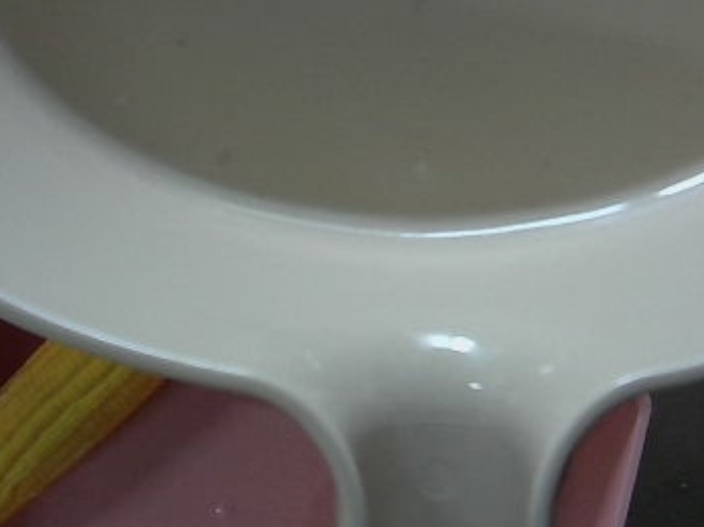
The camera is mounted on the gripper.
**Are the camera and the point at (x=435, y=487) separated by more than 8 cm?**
Yes

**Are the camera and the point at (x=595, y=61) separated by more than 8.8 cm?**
Yes

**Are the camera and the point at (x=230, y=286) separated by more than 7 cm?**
Yes

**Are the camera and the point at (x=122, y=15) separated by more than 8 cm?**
Yes

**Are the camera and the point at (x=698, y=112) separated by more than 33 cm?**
No

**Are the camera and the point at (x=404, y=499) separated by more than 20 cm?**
No

